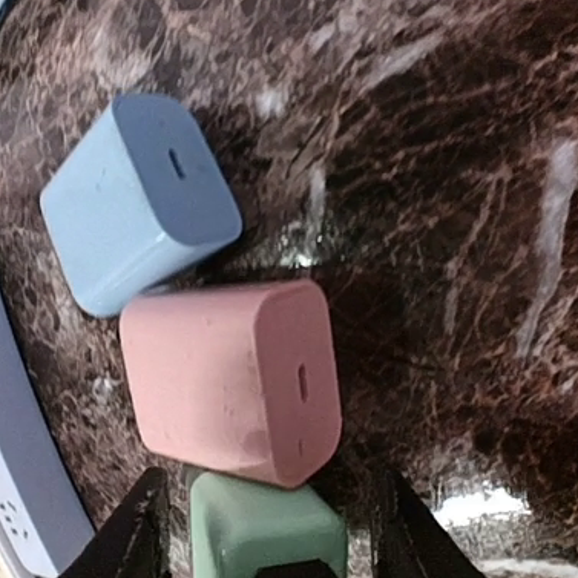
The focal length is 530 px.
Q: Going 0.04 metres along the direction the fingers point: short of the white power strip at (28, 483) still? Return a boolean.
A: True
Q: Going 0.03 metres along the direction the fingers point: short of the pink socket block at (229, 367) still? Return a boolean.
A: False
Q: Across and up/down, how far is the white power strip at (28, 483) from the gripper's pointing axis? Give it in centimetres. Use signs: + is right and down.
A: [-9.8, 8.6]
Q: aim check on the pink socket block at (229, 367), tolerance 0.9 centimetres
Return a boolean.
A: False
